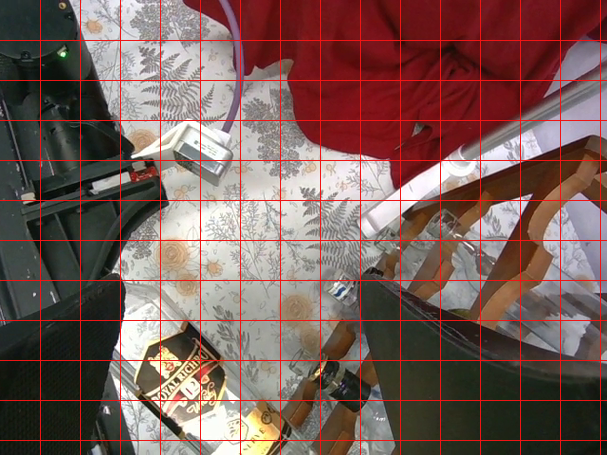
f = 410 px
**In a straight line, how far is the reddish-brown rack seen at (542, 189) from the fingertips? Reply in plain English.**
That's about 31.8 cm.

